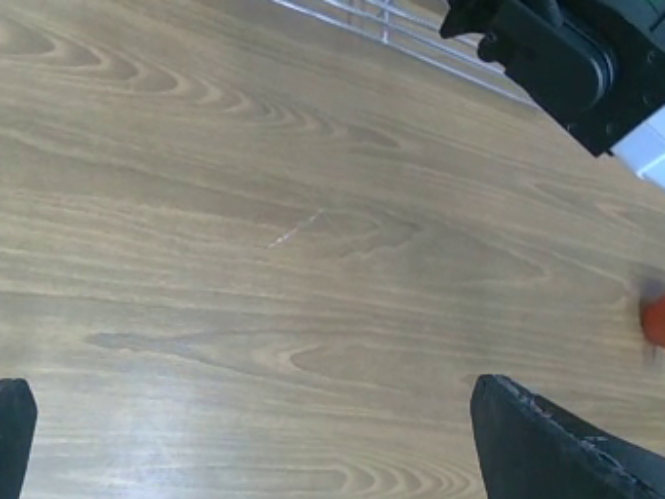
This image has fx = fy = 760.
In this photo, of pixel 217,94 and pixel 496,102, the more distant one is pixel 496,102.
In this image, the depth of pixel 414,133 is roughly 58.2 centimeters.
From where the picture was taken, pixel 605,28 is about 31.4 centimeters away.
